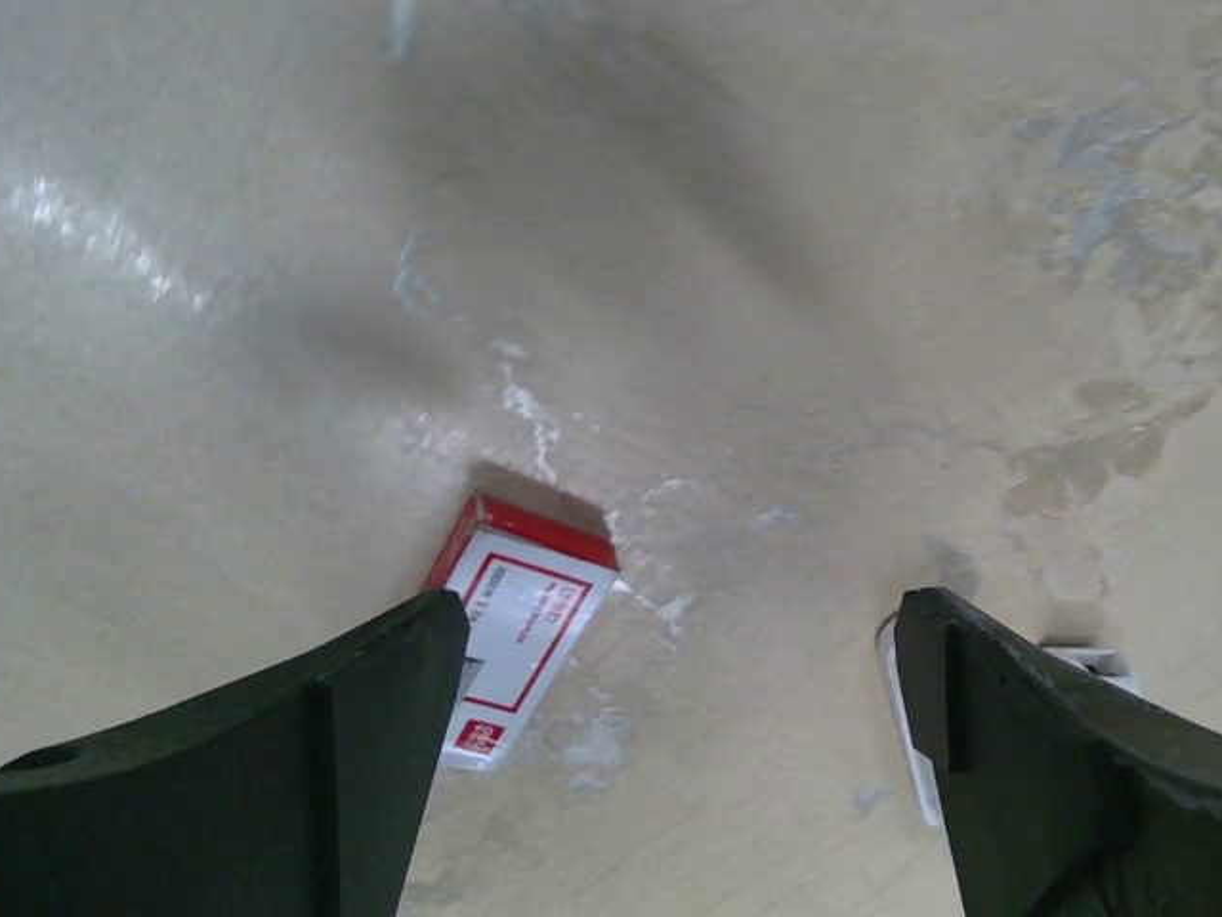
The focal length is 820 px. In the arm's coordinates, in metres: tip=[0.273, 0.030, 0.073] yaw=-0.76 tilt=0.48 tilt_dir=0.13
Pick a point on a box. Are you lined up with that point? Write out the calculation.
Box: pixel (520, 621)
Spot straight below the gripper: (621, 460)
Error right in the image ≈ -0.029 m
Error up in the image ≈ -0.033 m
Image right, in the arm's axes = (cos(yaw), sin(yaw)) = (cos(-0.76), sin(-0.76)) = (0.725, -0.689)
Image up, in the arm's axes = (-sin(yaw), cos(yaw)) = (0.689, 0.725)
Move = error right × image right + error up × image up = -0.029 × (0.725, -0.689) + (-0.033) × (0.689, 0.725) = (-0.044, -0.004) m
Goal = tip + move = (0.273, 0.030) + (-0.044, -0.004) = (0.229, 0.026) m
Length of the move = √((-0.044)² + (-0.004)²) = 0.044 m
Lined up (within 0.02 m)? 0.044 ≥ 0.02, so no
